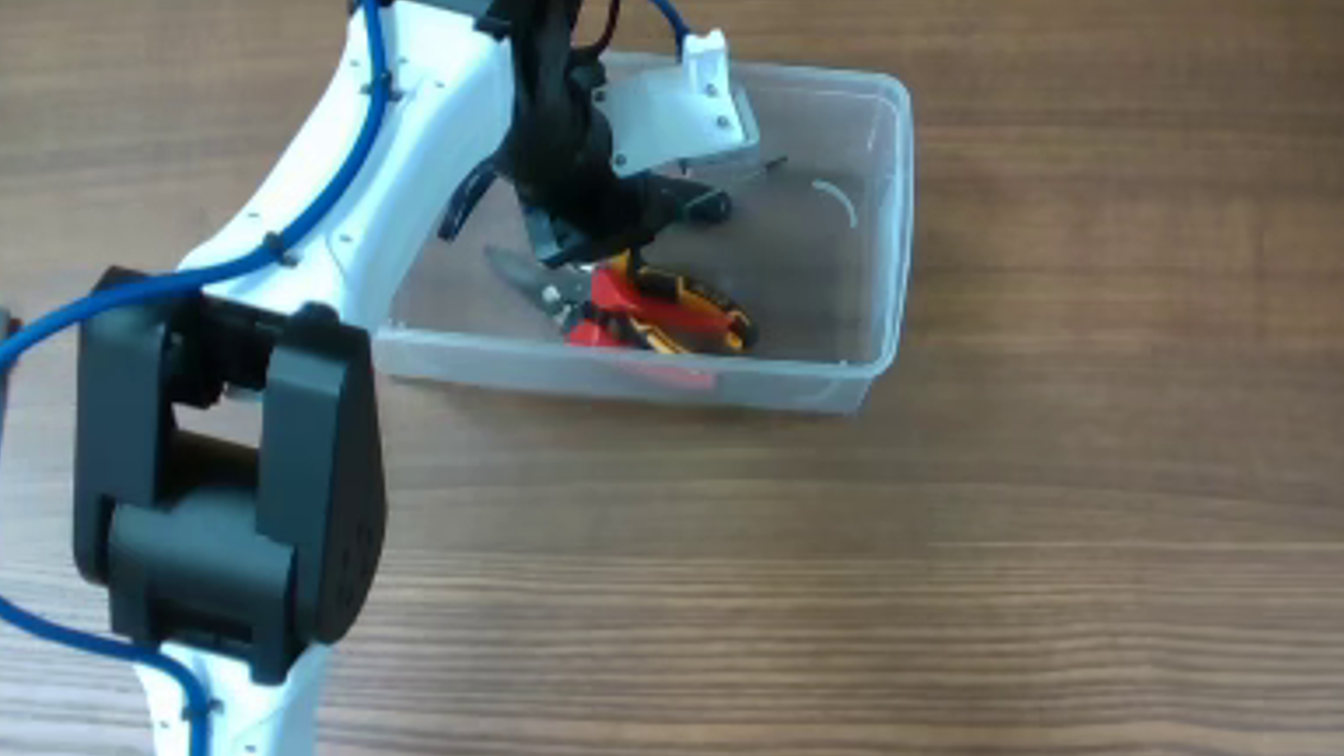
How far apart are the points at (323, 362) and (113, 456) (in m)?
0.084
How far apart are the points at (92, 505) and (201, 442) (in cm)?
4.3
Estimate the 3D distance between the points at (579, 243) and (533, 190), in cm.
3.5
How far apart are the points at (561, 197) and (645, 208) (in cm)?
4.3
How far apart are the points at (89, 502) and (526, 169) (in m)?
0.308
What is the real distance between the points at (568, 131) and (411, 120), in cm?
18.4
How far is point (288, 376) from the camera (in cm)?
50.9
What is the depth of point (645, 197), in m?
0.815
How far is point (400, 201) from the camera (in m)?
0.580
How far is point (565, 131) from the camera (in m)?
0.769
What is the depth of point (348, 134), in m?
0.584
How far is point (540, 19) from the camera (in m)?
0.665
